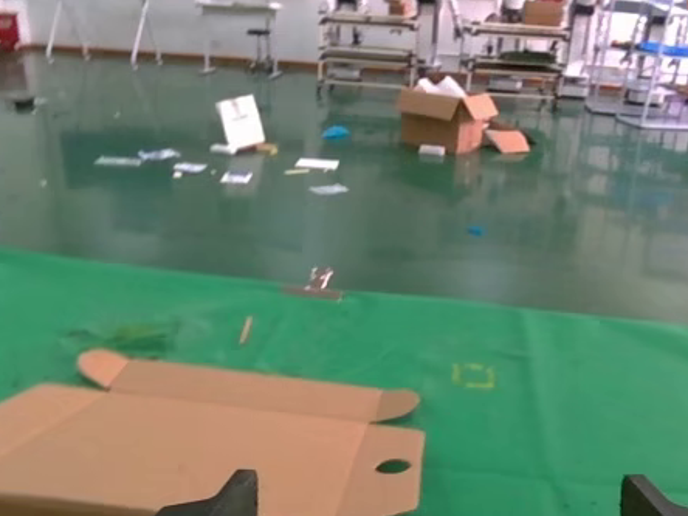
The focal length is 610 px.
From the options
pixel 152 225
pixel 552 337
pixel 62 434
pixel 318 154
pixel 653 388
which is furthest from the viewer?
pixel 318 154

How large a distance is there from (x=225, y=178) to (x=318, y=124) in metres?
1.61

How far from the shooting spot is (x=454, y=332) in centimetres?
65.5

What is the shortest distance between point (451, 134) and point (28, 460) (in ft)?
13.13

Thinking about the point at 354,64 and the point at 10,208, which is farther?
the point at 354,64

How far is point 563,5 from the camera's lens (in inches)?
234.26

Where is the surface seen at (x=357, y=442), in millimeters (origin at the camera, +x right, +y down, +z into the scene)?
(11, 142, 472)

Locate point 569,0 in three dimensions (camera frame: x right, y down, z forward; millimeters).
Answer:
(2294, -2626, 5912)

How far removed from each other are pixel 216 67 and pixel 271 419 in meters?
6.96

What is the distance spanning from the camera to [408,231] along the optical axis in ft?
10.67

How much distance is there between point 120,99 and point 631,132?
4.78 metres

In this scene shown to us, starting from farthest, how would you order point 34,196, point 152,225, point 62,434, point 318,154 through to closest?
1. point 318,154
2. point 34,196
3. point 152,225
4. point 62,434

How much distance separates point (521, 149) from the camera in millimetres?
4651

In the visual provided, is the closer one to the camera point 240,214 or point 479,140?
point 240,214

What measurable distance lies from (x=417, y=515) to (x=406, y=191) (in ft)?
11.43

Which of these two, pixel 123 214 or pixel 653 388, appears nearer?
pixel 653 388

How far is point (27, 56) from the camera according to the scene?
23.850 feet

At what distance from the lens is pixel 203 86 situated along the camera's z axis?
6204 mm

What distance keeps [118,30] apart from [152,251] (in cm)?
483.7

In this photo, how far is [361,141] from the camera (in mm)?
4816

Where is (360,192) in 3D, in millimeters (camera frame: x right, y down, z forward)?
(106, -403, 3770)

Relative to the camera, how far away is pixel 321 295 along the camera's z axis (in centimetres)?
72.6

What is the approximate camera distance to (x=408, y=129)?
14.436 ft
